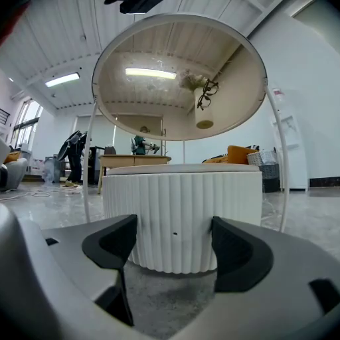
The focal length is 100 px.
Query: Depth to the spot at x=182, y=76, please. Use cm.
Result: Maybe 21.4 centimetres.
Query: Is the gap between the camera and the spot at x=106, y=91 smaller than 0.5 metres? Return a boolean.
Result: true
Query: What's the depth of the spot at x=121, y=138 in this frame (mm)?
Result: Depth: 3419 millimetres.
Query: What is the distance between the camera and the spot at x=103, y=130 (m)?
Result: The camera is 3.290 metres from the spot at x=103, y=130.
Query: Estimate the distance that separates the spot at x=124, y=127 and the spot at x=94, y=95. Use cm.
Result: That's roughly 22.8 centimetres.
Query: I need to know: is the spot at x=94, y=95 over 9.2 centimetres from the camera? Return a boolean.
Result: true
